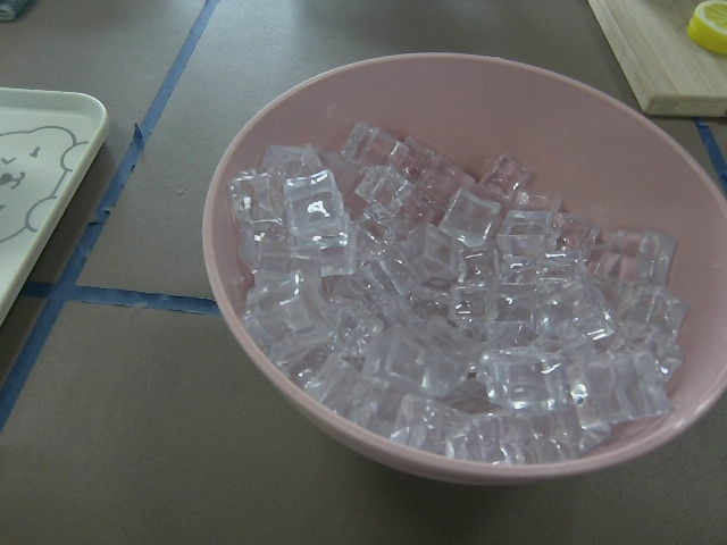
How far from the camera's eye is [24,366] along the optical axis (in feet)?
0.854

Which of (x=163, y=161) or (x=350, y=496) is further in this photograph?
(x=163, y=161)

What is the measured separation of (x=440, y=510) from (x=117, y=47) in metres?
0.416

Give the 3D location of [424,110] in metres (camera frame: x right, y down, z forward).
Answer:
(0.031, -0.084, 0.269)

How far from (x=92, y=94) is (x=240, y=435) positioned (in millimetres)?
288

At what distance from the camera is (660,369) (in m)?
0.198

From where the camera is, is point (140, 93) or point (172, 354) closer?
point (172, 354)

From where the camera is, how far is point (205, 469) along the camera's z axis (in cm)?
23.5

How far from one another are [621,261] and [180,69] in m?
0.345

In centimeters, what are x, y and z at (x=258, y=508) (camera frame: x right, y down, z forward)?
(-4.5, 10.0, 22.7)

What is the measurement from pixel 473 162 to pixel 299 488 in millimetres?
185

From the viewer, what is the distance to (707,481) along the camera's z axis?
241 millimetres

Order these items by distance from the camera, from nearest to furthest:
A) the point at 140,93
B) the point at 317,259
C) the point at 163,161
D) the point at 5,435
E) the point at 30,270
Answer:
the point at 317,259
the point at 5,435
the point at 30,270
the point at 163,161
the point at 140,93

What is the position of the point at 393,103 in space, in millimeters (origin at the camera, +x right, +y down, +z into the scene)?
(15, -86, 264)

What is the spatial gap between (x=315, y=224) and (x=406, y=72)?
9.8 cm

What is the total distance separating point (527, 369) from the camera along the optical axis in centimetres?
20.1

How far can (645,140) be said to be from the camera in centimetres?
24.0

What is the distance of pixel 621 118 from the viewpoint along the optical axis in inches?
9.62

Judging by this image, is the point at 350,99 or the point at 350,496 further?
the point at 350,99

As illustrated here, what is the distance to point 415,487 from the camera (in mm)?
234

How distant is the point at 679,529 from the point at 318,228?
20.3cm

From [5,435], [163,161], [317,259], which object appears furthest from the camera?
[163,161]

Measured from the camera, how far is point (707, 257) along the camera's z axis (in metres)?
0.218
